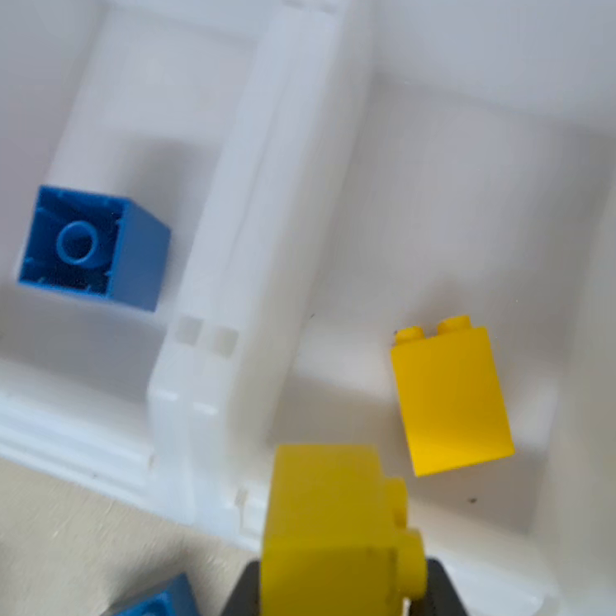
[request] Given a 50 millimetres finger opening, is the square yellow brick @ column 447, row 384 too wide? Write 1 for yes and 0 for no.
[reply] 0
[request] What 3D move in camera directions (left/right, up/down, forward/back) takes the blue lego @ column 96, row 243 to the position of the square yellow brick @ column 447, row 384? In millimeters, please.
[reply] right 116, down 43, back 7
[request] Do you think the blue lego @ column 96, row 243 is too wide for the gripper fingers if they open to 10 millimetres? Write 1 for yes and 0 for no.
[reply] 1
